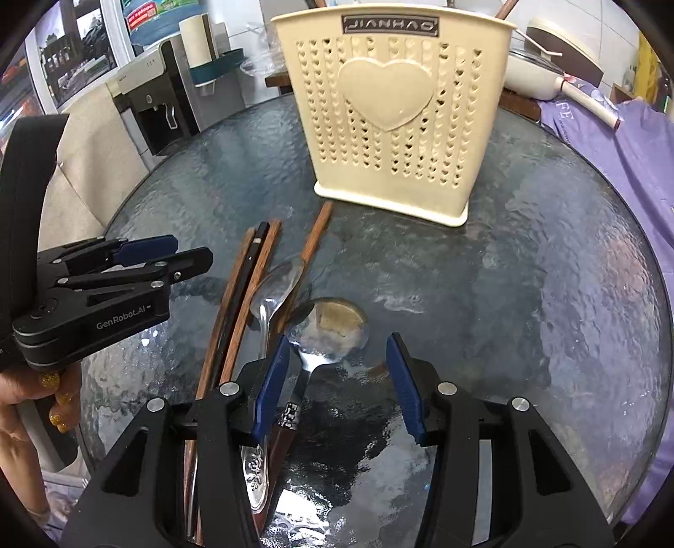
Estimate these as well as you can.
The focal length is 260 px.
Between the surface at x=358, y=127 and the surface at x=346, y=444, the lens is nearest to the surface at x=346, y=444.
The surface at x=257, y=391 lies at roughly 7.4 cm from the camera.
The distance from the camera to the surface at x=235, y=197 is 24.3 cm.
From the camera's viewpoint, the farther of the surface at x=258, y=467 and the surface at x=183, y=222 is the surface at x=183, y=222.
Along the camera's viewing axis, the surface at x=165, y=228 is 23.3 cm out.
